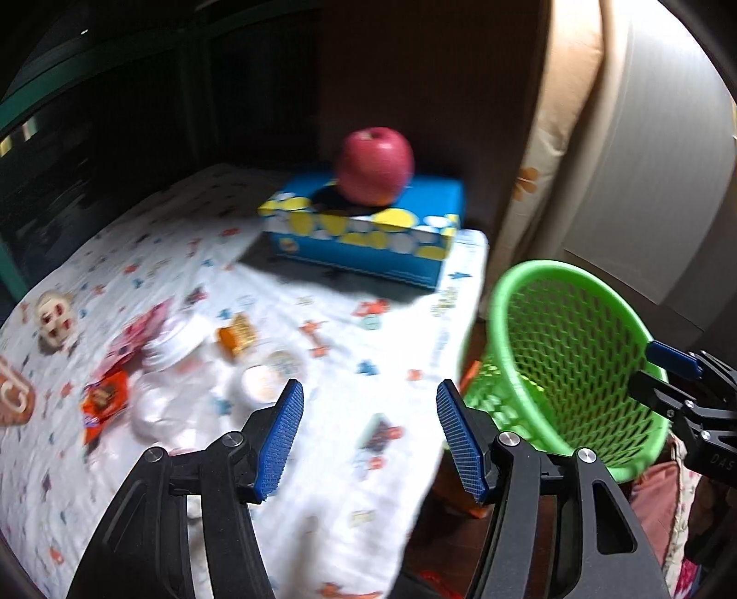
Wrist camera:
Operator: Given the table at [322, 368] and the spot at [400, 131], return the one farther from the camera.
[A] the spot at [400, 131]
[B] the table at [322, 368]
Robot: A
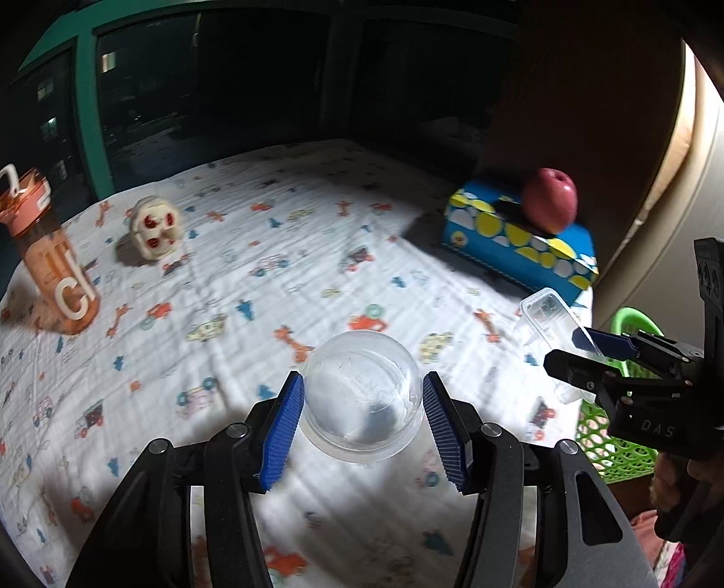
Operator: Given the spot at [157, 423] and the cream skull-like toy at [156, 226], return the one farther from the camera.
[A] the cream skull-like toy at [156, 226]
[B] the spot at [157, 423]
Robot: A
